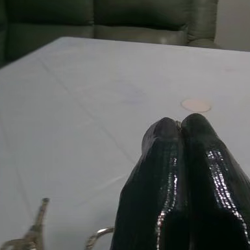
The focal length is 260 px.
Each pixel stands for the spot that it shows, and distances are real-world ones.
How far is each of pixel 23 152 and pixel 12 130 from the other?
2.11 inches

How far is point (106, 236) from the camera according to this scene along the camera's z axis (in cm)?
21.4

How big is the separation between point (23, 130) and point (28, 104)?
0.072 meters

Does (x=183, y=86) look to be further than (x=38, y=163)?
Yes

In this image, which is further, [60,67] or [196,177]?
[60,67]

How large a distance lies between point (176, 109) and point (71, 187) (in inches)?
8.28

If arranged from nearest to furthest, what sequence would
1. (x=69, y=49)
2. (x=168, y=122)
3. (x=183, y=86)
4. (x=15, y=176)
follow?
(x=168, y=122), (x=15, y=176), (x=183, y=86), (x=69, y=49)

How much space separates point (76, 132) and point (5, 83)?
210 mm

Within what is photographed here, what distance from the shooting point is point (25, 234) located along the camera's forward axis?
8.49 inches

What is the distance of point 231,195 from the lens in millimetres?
60

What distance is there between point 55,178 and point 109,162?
0.188 feet

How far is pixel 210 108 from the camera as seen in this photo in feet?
1.341

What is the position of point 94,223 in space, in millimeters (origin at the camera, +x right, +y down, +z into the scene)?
(-24, 82, 225)

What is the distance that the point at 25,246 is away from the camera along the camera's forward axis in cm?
20.5

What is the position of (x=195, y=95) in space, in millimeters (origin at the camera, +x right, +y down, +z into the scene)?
(123, -50, 448)

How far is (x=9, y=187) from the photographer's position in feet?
0.856

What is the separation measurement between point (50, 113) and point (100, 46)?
51.3cm

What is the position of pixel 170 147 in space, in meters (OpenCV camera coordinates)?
(0.012, 0.006, 0.071)

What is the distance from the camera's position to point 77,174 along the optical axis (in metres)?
0.277

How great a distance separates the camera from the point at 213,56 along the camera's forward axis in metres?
0.781

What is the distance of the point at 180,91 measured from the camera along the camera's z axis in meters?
0.460

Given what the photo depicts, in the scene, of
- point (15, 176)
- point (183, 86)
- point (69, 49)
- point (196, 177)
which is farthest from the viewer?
point (69, 49)

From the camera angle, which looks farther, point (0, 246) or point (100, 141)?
point (100, 141)
